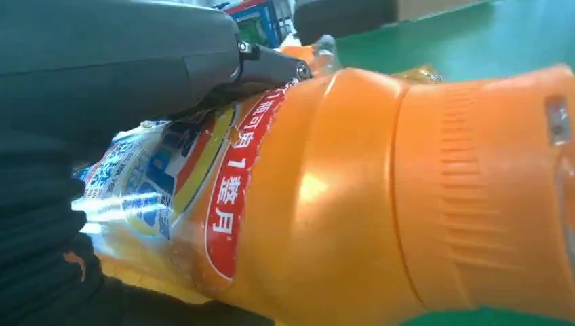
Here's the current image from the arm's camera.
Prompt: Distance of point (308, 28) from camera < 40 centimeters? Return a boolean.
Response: false

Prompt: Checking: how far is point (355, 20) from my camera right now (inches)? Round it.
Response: 26 inches

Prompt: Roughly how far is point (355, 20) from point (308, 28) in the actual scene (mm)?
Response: 109 millimeters

